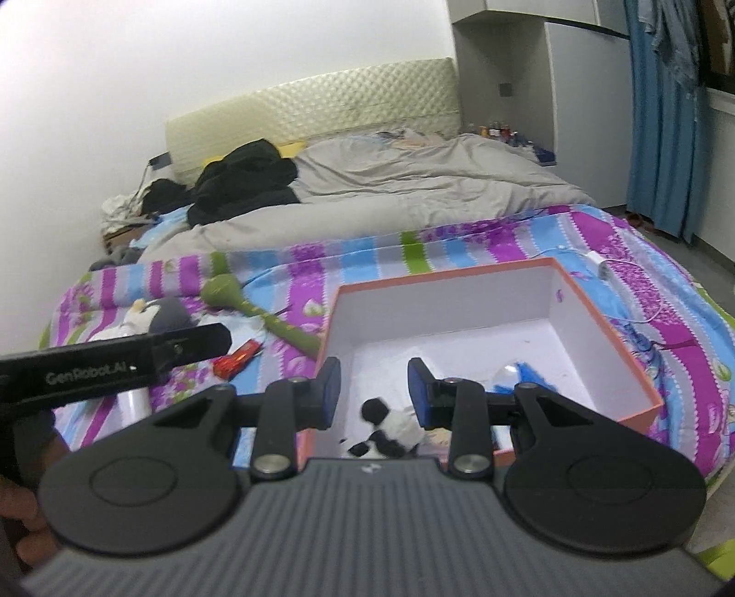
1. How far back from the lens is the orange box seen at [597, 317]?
About 336 millimeters.
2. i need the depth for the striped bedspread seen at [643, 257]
About 531 millimeters.
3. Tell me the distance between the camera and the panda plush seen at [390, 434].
About 341 millimeters.
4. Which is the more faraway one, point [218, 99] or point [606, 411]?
Point [218, 99].
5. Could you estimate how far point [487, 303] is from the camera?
About 502 millimeters.
